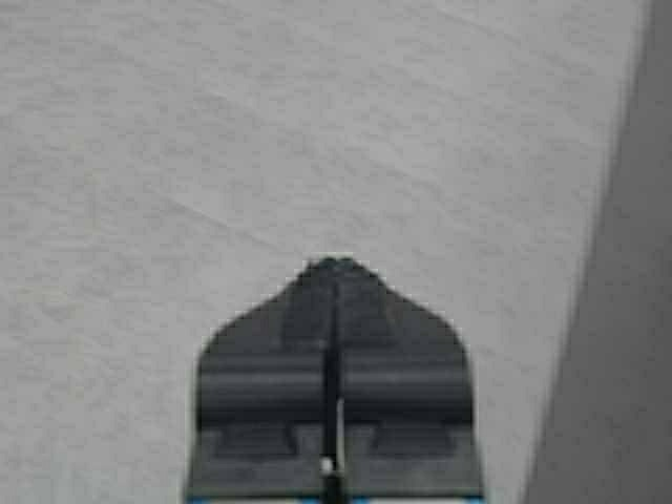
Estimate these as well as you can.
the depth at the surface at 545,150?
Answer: Approximately 1.34 m.
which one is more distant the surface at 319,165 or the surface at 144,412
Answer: The surface at 319,165.
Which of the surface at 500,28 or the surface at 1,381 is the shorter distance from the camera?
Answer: The surface at 1,381.
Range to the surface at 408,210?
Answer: Approximately 1.19 m.
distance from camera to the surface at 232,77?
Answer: Approximately 1.33 m.
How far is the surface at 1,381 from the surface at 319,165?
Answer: Approximately 0.61 m.
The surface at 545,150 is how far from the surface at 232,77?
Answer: Approximately 0.64 m.
